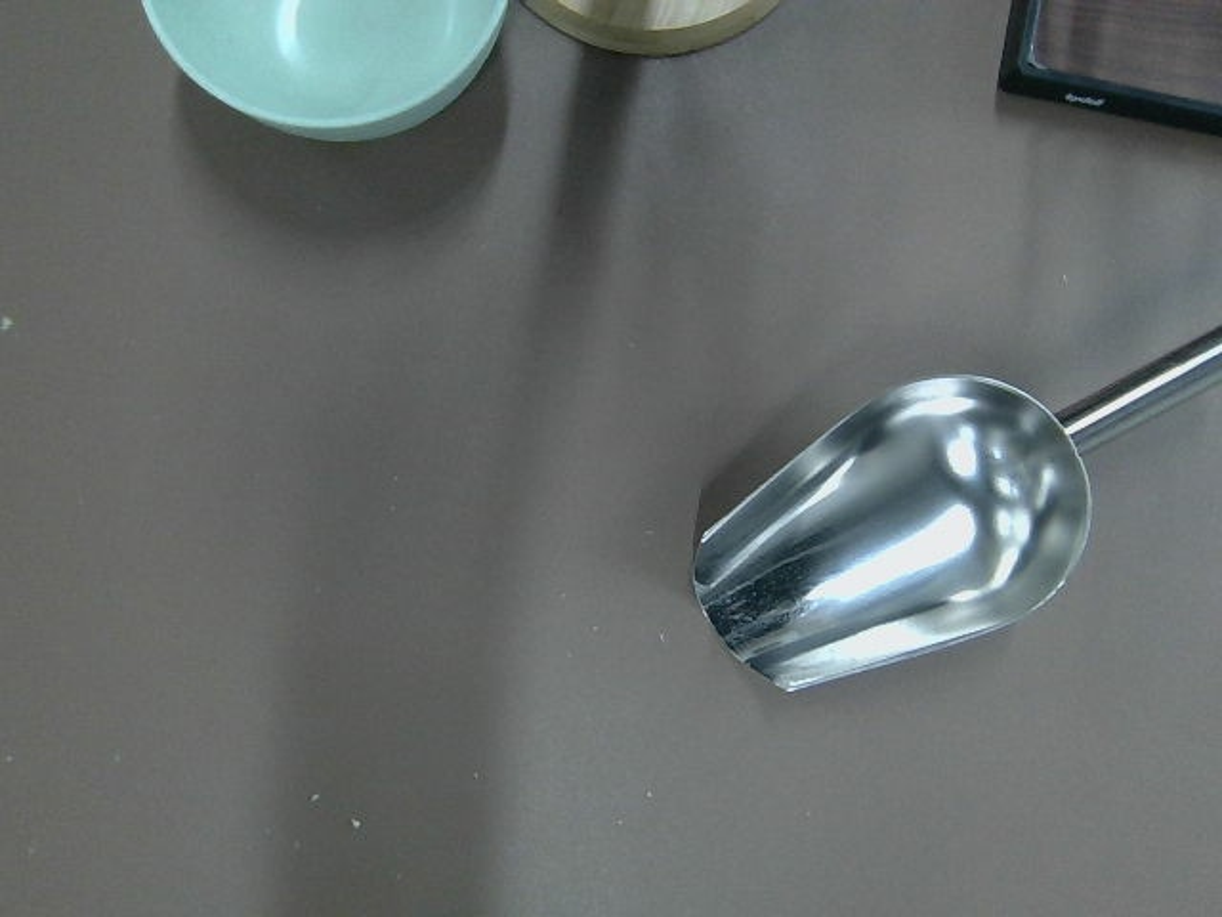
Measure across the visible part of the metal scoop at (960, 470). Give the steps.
Real span: about 9.5 cm
Edges: (930, 378), (1011, 621)
Span in pixels = sqrt((1011 - 930)^2 + (621 - 378)^2) = 256 px
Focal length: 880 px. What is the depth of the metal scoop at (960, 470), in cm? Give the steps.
Distance = focal length * real span / span in pixels = 880 * 9.5 / 256 = 32.7 cm
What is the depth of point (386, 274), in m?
0.361
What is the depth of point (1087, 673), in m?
0.362
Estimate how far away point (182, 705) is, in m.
0.354
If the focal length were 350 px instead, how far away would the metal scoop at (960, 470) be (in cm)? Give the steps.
Distance = focal length * real span / span in pixels = 350 * 9.5 / 256 = 13.0 cm
